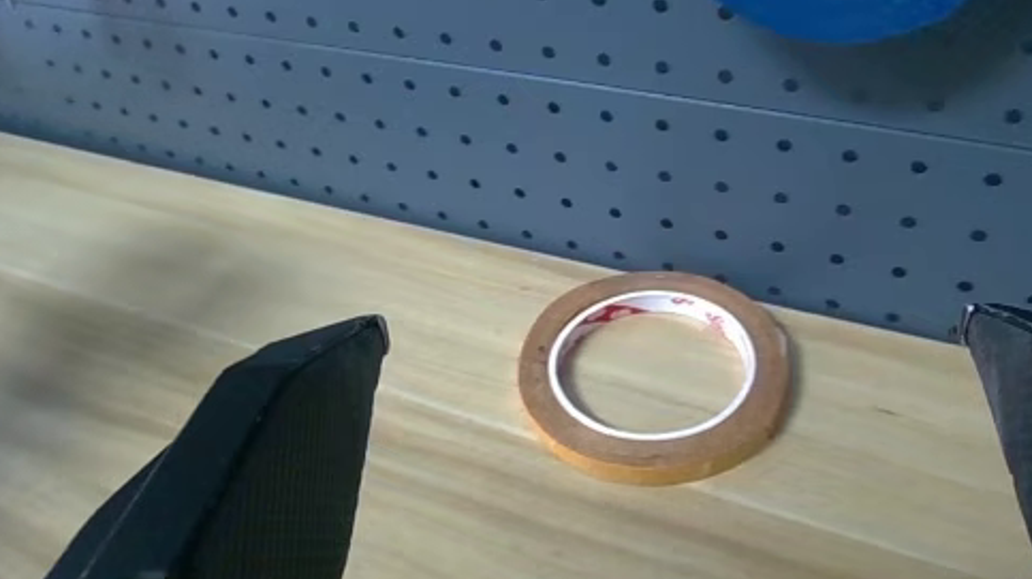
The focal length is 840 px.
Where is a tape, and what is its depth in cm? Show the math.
Position in the image: (620, 456)
Endpoints: (520, 379), (789, 379)
Size in the image = 789 − 520 = 269 px
Physical size ≈ 10.3 cm
Depth = focal length × physical size / size in the image = 840 × 10.3 / 269 = 32.2 cm
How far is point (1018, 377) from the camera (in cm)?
9.3
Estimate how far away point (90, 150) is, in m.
0.553
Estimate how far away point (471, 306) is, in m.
0.375
